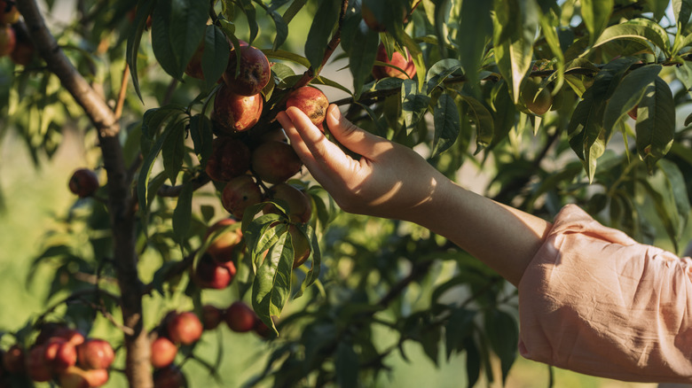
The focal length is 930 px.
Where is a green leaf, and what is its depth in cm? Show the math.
Position in the image: (274, 278)
Edges: (264, 322), (286, 225)
Size in pixels = √((286 - 264)² + (322 - 225)²) = 99 px
Physical size ≈ 10.5 cm
Distance = focal length × physical size / size in pixels = 930 × 10.5 / 99 = 98.6 cm
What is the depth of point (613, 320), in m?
1.083
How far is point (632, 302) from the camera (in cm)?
108.9
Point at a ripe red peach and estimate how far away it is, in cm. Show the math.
Position in the image: (247, 71)
Edges: (245, 95), (249, 46)
Size in pixels = √((249 - 245)² + (95 - 46)²) = 49 px
Physical size ≈ 5.2 cm
Distance = focal length × physical size / size in pixels = 930 × 5.2 / 49 = 98.7 cm
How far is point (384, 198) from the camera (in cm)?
103.9
